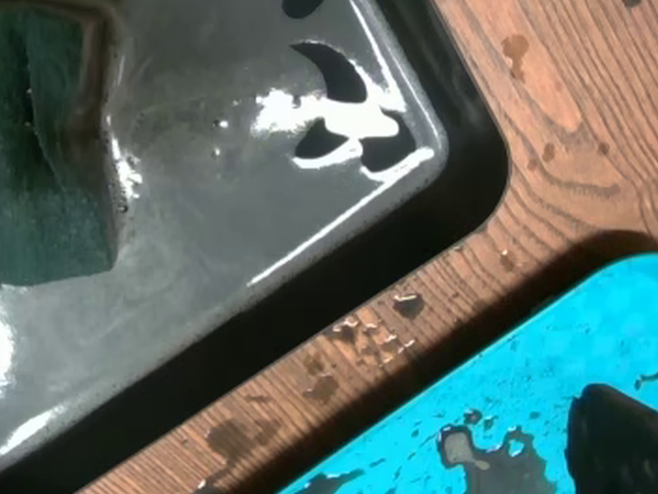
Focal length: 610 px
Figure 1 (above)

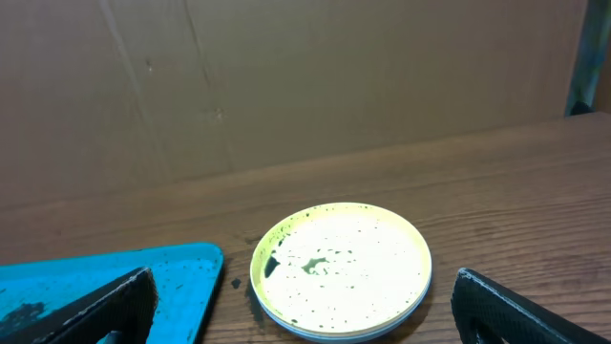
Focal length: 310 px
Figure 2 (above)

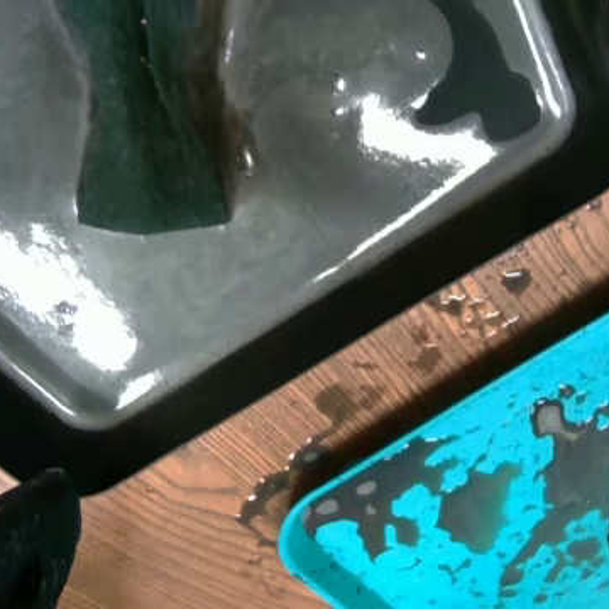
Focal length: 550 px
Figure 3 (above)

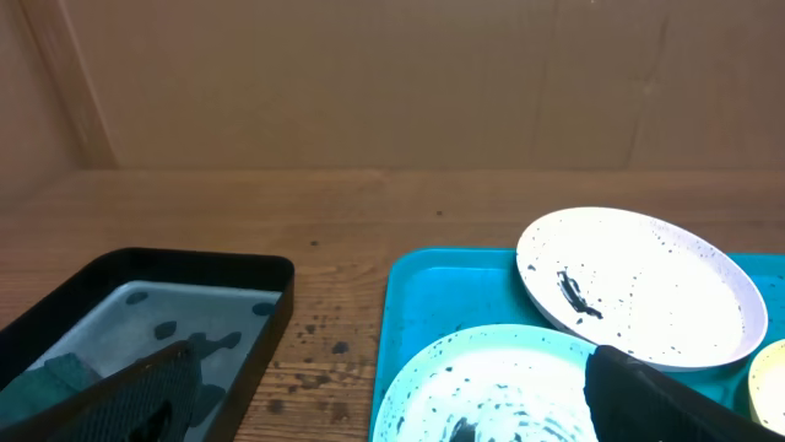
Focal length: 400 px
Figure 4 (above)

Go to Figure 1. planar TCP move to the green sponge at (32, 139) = Left by 7.5 cm and up by 0.5 cm
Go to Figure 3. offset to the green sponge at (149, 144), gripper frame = Left by 6.0 cm, up by 4.2 cm and forward by 10.5 cm
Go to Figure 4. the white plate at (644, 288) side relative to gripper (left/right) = Right
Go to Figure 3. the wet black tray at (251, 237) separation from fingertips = 14.4 cm
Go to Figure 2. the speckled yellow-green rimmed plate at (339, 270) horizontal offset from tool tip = Right by 3.8 cm
